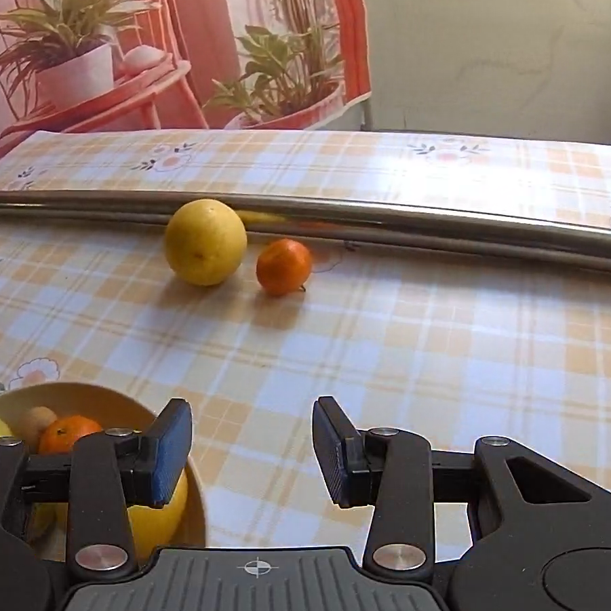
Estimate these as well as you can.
<question>Going to the long steel tube after the small orange at <283, 264>, would the gripper head left or right?</question>
<answer>Right.</answer>
<question>A box must be placed so both the small orange at <283, 264> and the long steel tube are to its right in the image. Which one should it sit just beside, the long steel tube or the small orange at <283, 264>?</question>
<answer>The small orange.</answer>
